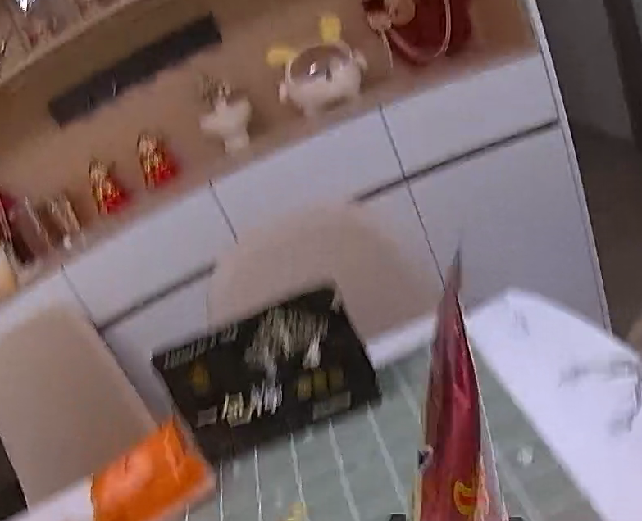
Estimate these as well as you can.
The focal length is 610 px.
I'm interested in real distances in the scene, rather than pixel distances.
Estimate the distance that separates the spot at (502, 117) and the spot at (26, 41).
About 4.1 ft

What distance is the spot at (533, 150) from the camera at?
About 4.7 ft

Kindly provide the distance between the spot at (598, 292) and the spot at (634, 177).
About 4.6 ft

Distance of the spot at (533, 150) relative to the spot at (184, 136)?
About 2.9 ft

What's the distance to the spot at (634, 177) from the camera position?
About 8.8 ft

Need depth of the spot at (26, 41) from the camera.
About 4.7 ft

